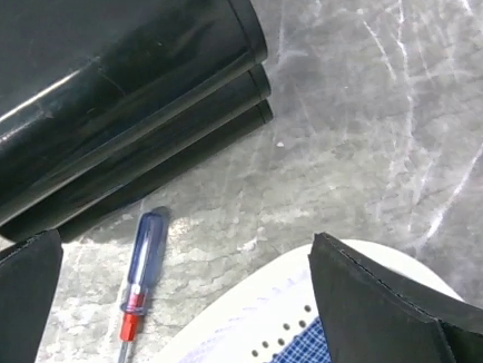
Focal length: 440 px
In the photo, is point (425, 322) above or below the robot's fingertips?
Below
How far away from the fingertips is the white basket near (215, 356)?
Approximately 0.22 m
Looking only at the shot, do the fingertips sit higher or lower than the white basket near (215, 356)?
Higher
